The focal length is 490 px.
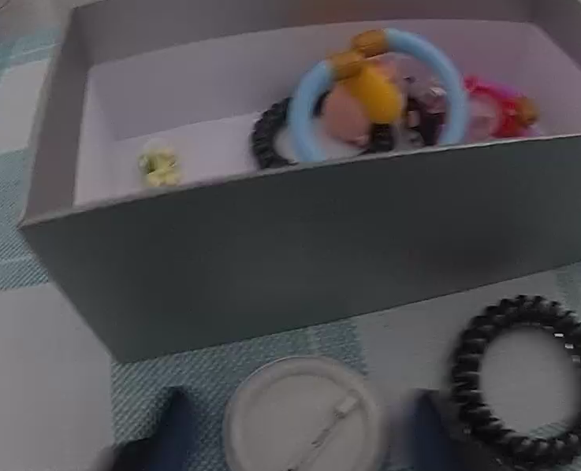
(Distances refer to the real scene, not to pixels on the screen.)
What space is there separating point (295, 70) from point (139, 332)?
0.367ft

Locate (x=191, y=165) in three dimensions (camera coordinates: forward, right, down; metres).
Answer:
(0.170, -0.035, -0.025)

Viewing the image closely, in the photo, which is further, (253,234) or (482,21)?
(482,21)

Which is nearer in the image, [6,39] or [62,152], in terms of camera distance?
[62,152]

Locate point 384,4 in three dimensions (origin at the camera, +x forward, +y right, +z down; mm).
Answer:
(161, 33, -85)

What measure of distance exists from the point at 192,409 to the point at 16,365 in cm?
5.9

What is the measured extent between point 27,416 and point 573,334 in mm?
162

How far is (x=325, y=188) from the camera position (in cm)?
9.0

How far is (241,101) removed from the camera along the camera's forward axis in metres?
0.18

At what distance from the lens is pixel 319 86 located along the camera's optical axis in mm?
149

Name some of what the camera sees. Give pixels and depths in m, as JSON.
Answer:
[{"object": "grey box", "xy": [380, 250], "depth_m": 0.111}]

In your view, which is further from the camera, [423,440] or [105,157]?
[105,157]

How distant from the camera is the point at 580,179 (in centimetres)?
10.6

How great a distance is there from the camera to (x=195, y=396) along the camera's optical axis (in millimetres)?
122

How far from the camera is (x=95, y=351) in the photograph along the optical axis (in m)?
0.13

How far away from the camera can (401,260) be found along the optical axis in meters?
0.12

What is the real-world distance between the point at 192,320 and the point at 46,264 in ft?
0.14

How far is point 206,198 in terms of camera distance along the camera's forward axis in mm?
85
